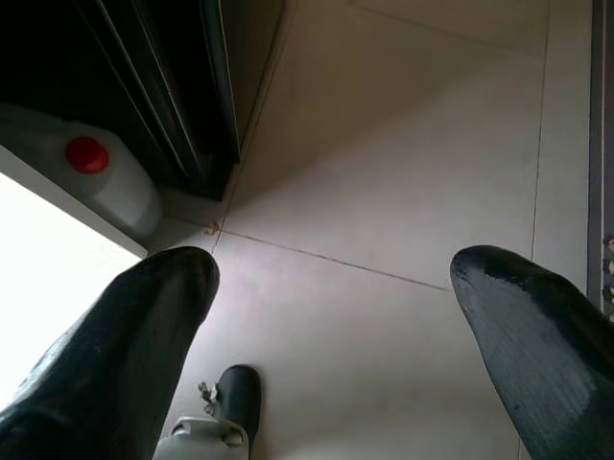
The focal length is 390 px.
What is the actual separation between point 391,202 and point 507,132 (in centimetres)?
31.6

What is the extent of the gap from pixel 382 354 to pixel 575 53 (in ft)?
2.629

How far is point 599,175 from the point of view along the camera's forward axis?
2.659ft

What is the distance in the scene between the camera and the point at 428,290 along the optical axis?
68.7 centimetres

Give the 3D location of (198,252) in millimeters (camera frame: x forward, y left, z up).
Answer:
(96, 27, -6)

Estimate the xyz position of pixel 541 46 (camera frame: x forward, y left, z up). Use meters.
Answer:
(0.868, -0.525, 0.408)

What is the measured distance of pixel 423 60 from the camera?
842mm

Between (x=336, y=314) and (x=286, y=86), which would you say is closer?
(x=336, y=314)

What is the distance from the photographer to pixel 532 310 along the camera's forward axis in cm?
6.9

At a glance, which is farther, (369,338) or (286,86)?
(286,86)

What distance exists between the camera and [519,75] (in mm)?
854

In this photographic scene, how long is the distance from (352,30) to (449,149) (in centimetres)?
33.3

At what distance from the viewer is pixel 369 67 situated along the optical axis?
2.731 ft

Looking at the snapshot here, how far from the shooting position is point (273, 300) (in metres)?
0.661

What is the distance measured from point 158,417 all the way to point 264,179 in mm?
669

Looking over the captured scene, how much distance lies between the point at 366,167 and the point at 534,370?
0.727 m

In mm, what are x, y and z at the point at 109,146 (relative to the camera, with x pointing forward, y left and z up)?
(474, 243, 100)

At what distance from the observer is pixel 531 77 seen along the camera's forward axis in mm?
855

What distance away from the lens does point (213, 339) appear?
63.9 centimetres

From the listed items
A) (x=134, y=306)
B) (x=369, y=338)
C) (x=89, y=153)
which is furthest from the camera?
(x=369, y=338)

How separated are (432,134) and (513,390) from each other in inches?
31.69

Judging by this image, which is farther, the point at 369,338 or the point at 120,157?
the point at 369,338

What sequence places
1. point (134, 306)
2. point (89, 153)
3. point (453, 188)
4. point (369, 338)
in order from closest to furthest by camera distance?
1. point (134, 306)
2. point (89, 153)
3. point (369, 338)
4. point (453, 188)
